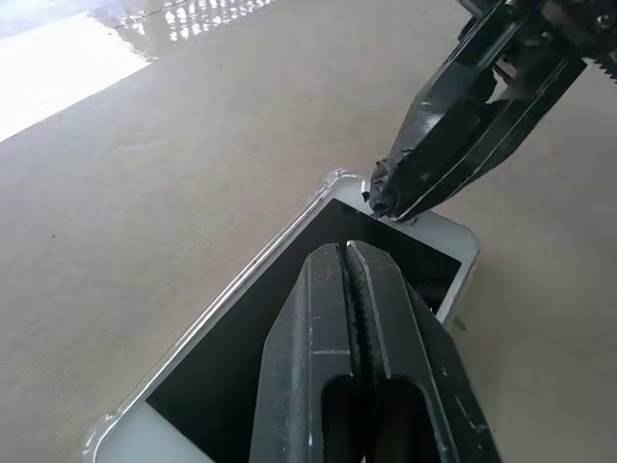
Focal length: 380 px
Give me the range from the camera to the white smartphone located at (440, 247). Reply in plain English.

Its depth is about 13.4 cm.

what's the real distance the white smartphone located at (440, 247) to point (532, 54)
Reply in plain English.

The distance is about 6.6 cm.

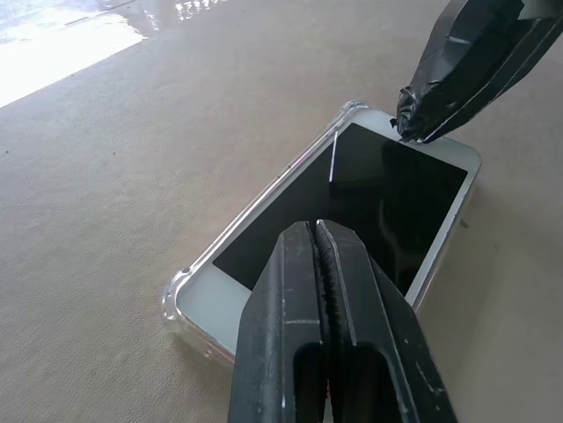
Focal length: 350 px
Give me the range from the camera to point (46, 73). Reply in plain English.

Its depth is about 15.2 cm.

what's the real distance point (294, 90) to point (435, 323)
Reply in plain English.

The distance is about 11.8 cm.

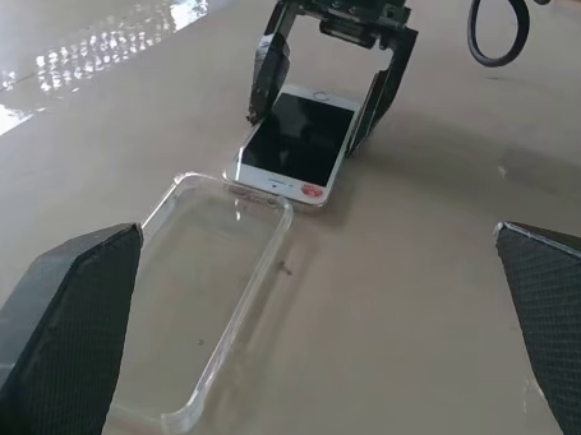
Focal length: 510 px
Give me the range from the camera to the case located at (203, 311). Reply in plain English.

Its depth is about 20.0 cm.

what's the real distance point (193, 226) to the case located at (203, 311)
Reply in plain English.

The distance is about 5.0 cm.

